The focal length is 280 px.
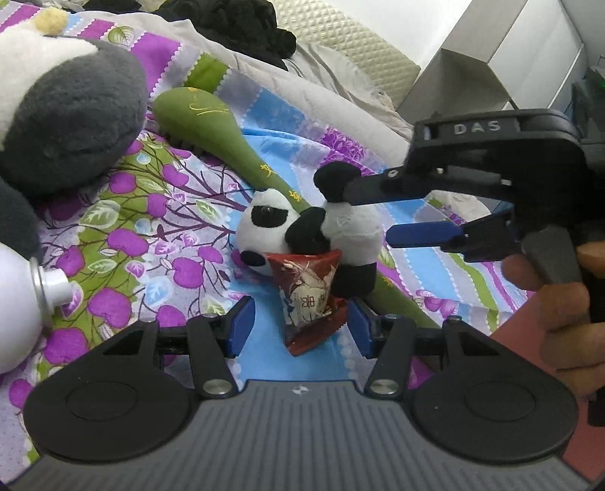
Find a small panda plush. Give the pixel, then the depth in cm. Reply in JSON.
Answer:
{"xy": [321, 230], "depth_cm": 19.3}

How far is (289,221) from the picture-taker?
0.627 feet

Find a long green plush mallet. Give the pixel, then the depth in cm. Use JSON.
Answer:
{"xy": [212, 117], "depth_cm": 27.5}

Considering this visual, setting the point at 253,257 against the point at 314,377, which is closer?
the point at 314,377

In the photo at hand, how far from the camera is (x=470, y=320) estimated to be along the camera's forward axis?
32.4 centimetres

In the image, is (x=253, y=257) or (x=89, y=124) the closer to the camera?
(x=89, y=124)

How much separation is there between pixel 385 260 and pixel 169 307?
0.779ft

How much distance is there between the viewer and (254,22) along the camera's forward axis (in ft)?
1.987

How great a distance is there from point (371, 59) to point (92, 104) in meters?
1.829

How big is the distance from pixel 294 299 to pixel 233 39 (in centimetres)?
72.3

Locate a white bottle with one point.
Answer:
[23,302]

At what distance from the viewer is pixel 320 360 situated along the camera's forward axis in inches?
6.69

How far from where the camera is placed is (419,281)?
1.049 feet

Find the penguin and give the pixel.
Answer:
(71, 109)

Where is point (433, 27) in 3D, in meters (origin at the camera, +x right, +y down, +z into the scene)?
(0.943, -1.513, 1.446)

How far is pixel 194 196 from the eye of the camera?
21.9 cm

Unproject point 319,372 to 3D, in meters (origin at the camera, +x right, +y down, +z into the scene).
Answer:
(0.011, 0.083, 0.162)

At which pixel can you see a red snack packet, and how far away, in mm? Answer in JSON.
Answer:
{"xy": [308, 298], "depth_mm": 164}

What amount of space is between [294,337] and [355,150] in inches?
13.32

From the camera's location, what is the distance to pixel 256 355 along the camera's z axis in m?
0.150

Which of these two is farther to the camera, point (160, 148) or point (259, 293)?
point (160, 148)

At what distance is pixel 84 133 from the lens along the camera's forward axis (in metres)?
0.113
